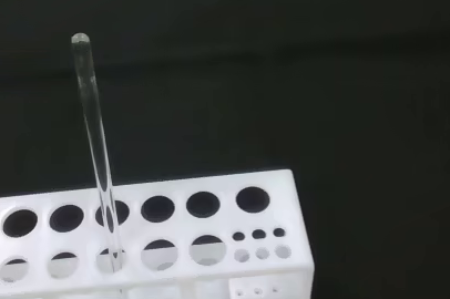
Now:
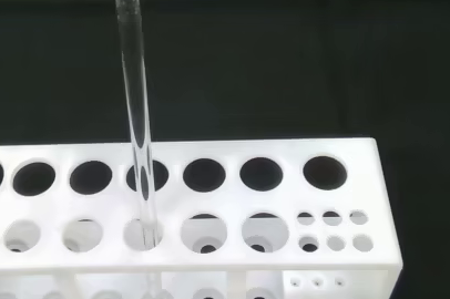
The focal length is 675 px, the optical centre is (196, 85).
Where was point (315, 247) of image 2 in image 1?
[246, 258]
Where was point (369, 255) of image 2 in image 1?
[288, 260]
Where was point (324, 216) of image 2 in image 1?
[253, 233]
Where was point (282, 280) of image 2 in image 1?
[229, 293]
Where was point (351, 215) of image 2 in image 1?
[274, 231]
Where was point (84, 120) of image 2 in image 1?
[57, 172]
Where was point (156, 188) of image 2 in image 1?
[120, 223]
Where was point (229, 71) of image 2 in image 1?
[179, 122]
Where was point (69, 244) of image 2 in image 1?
[52, 273]
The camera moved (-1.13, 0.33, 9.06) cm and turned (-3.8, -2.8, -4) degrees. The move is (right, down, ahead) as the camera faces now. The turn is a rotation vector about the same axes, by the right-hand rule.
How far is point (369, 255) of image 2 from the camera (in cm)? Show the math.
Match in image 1: (288, 260)
Lens distortion: small
Without the rotation = (288, 260) rotated by (3.8, 2.8, 4) degrees = (309, 221)
Shift in x = 309 − 369 = -60 px
Pixels from centre = 309 − 196 = 113 px
Depth = (focal length × move right − pixels from centre × move ahead) ÷ shift = (675 × (-1.13) − 113 × 9.06) ÷ (-60) = (-762.75 − 1023.78) ÷ (-60) = -1786.53 ÷ (-60) = 29.8 cm
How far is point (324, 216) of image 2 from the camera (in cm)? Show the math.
Match in image 1: (253, 233)
Lens distortion: small
Without the rotation = (253, 233) rotated by (3.8, 2.8, 4) degrees = (277, 192)
Shift in x = 277 − 324 = -47 px
Pixels from centre = 277 − 196 = 81 px
Depth = (focal length × move right − pixels from centre × move ahead) ÷ shift = (675 × (-1.13) − 81 × 9.06) ÷ (-47) = (-762.75 − 733.86) ÷ (-47) = -1496.61 ÷ (-47) = 31.8 cm
